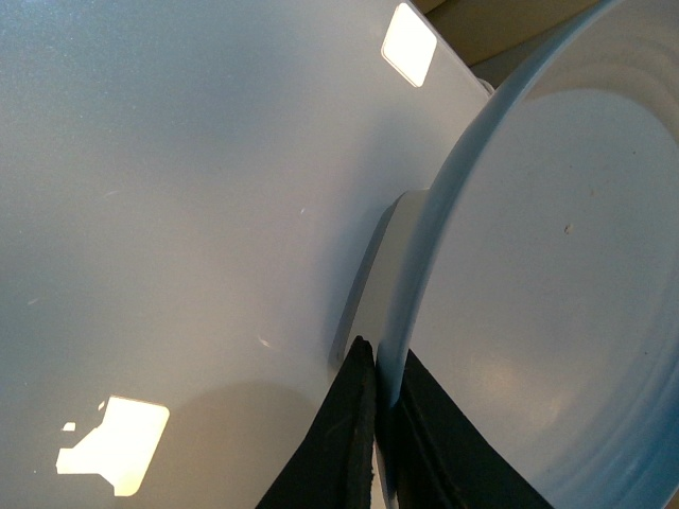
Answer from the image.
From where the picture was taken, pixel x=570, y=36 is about 8.6cm away.
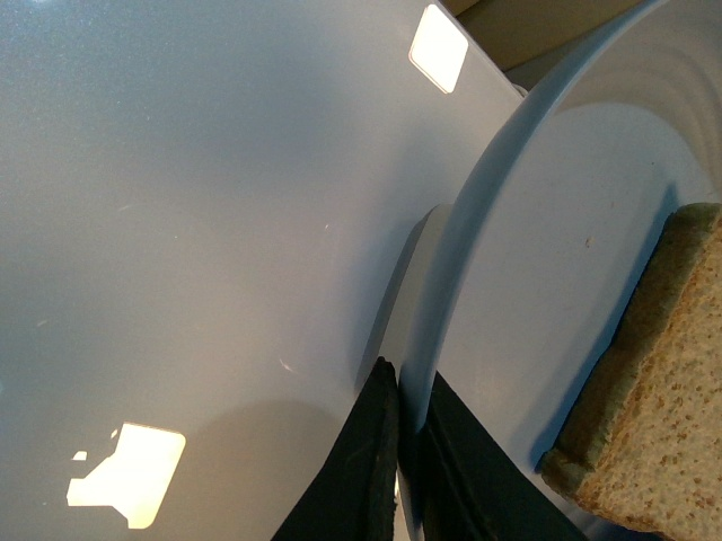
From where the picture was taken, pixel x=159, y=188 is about 34.4cm away.
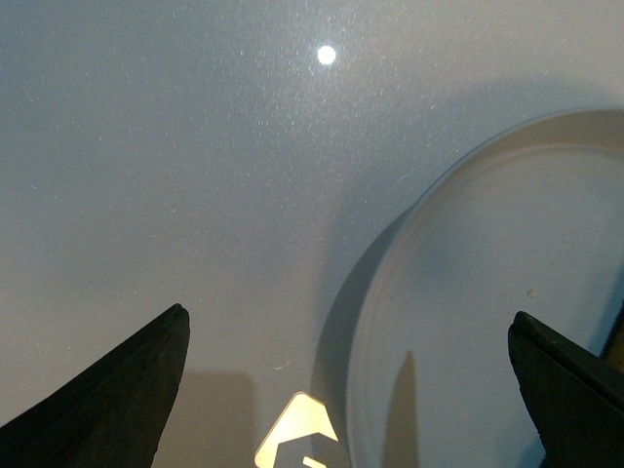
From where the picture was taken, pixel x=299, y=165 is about 14.7cm away.
